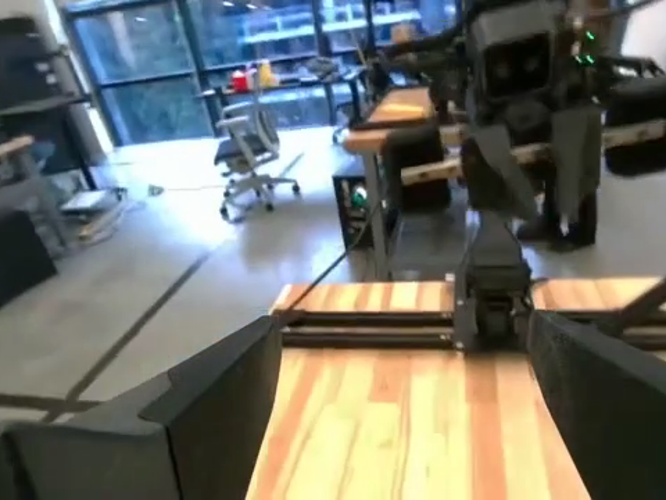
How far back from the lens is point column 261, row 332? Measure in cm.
About 9.4 cm from the camera.

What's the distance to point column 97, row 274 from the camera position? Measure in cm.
About 312.7 cm.

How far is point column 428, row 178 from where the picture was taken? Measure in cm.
Roughly 30.9 cm.

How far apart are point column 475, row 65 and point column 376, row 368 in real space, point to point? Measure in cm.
The distance is about 48.4 cm.

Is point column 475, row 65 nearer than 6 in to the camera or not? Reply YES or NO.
NO

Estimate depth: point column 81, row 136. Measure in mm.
4349 mm, roughly.

